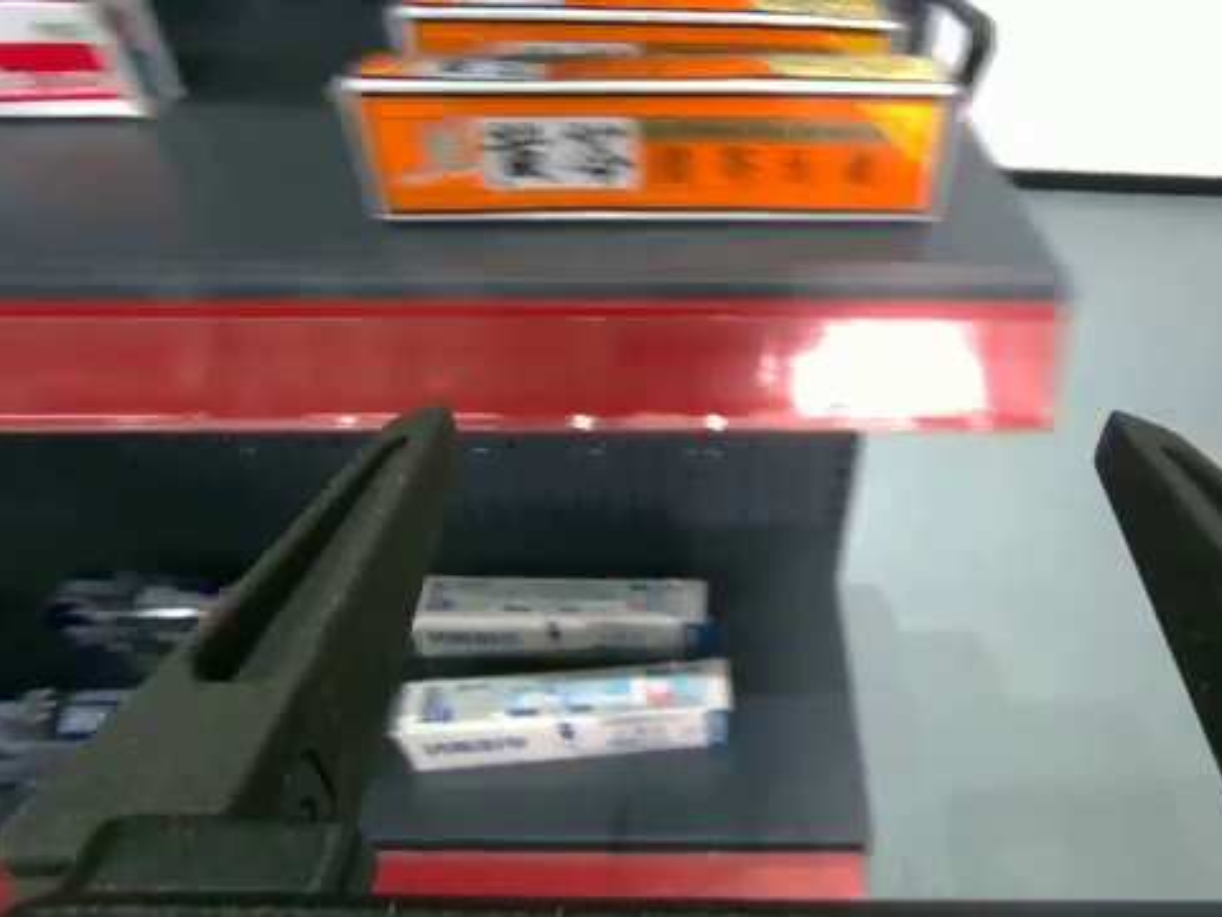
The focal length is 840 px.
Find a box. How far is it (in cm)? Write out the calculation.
Location: (775, 136)
Edges: (352, 138), (948, 138)
Size in the image = 948 − 352 = 596 px
Actual size ≈ 18.6 cm
Distance = focal length × actual size / size in the image = 840 × 18.6 / 596 = 26.2 cm
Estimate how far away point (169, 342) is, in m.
0.262
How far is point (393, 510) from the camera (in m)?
0.099
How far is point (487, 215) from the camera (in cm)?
27.5
